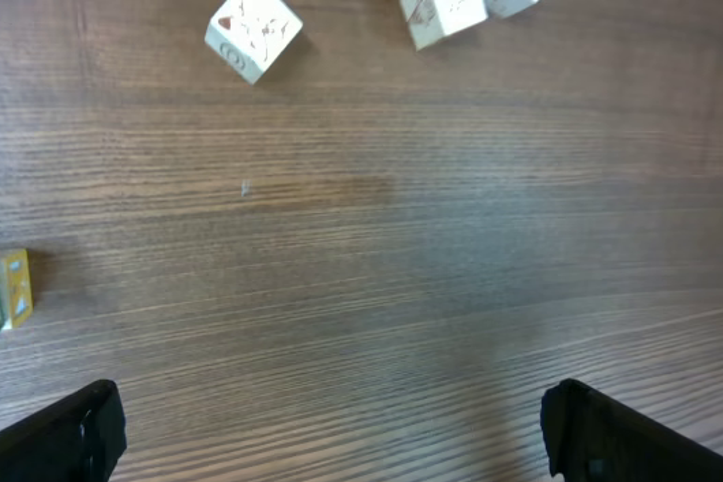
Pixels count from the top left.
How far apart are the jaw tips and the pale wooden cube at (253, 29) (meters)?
0.166

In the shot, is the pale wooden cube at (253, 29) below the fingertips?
no

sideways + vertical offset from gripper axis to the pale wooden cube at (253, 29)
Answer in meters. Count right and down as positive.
-0.038, -0.073

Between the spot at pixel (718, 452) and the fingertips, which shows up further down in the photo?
the spot at pixel (718, 452)

